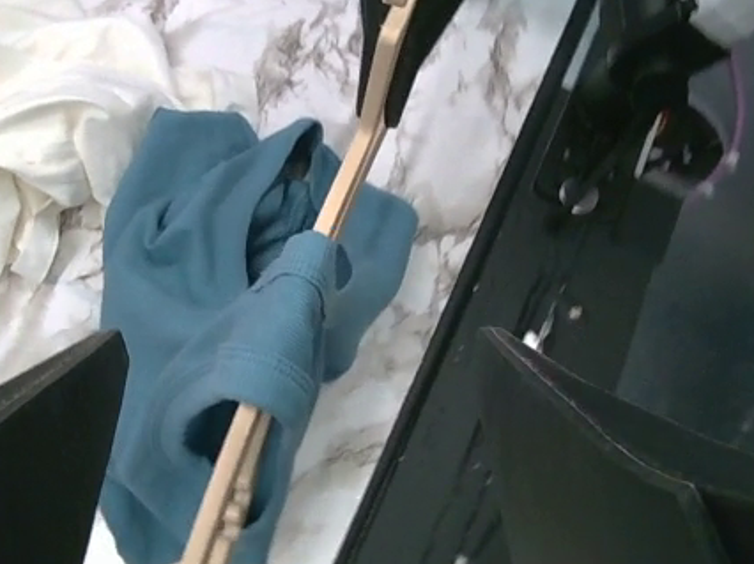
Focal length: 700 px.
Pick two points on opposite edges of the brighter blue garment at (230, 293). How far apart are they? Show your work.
Actual size ~ 31.0 cm
Edges: (115, 537), (313, 122)
Apparent size = sqrt((313 - 115)**2 + (537 - 122)**2) = 460 px
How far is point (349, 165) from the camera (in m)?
0.273
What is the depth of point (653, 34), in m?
0.447
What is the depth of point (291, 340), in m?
0.243
